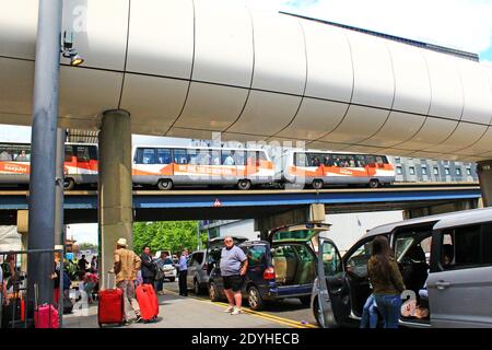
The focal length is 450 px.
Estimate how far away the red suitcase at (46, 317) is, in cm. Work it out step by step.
Edges: (34, 316), (59, 316)
True span ≈ 27.0 cm
Span in the image = 59 − 34 = 25 px
Depth = focal length × true span ÷ span in the image = 450 × 27.0 ÷ 25 = 486.0 cm
